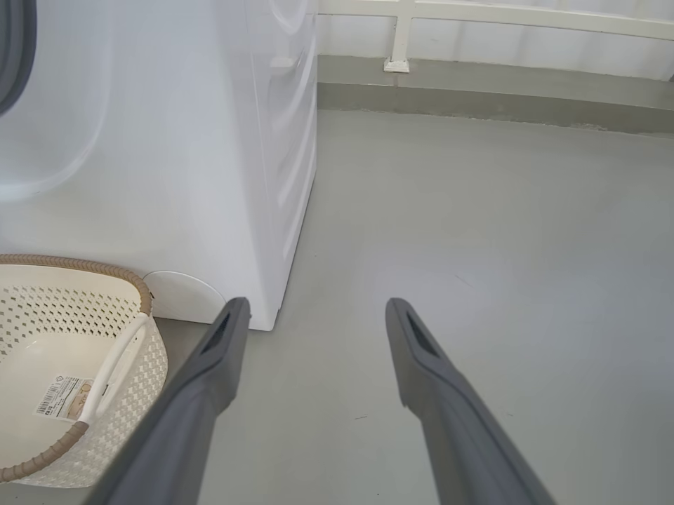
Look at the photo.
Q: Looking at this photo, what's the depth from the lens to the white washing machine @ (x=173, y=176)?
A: Around 0.292 m.
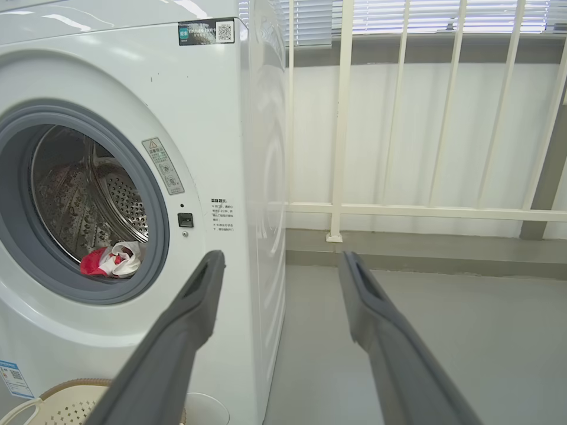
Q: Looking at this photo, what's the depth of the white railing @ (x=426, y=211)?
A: Around 1.277 m.
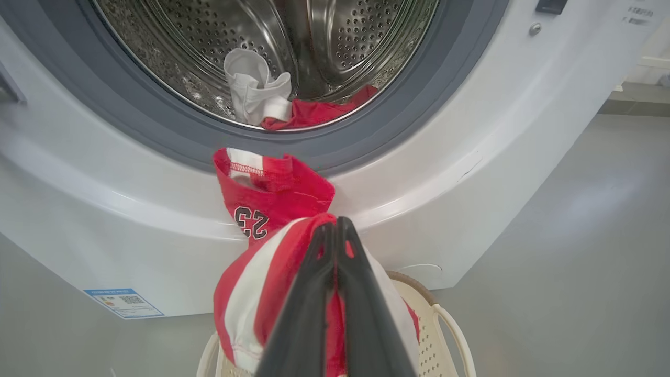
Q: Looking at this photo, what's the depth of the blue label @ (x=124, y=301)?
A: Around 0.359 m.
